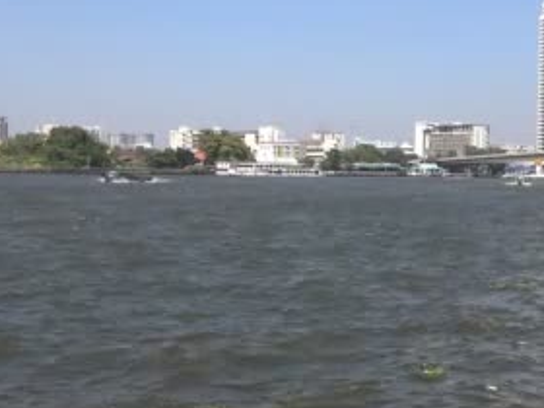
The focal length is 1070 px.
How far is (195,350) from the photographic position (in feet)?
58.1

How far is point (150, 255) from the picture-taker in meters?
36.5

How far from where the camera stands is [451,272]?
30601 millimetres

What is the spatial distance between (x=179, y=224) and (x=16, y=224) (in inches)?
309

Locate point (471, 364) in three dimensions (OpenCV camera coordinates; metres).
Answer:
(3.06, 2.47, 16.25)

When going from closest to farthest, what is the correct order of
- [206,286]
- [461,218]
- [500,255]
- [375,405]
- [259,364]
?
[375,405]
[259,364]
[206,286]
[500,255]
[461,218]

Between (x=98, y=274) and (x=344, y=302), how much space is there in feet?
29.7

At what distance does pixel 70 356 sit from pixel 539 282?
48.1 feet

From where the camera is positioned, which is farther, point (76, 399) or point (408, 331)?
point (408, 331)

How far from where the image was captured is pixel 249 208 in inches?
2905

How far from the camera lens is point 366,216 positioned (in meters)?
64.0

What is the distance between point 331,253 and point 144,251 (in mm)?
6519

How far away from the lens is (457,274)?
30104 millimetres

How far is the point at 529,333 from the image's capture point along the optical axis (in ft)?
63.1

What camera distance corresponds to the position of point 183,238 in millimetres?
45488

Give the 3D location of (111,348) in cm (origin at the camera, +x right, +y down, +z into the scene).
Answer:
(-262, 239, 1808)

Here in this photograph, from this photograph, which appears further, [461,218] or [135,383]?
[461,218]

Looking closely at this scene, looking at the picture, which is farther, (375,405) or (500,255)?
(500,255)

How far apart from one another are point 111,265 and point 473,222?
29.7 m

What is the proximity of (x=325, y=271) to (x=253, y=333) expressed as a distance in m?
11.8

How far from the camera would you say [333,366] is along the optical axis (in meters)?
16.2

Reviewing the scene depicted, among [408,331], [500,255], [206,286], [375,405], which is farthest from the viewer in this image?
[500,255]

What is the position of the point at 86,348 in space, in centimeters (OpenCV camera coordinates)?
(-303, 238, 1811)
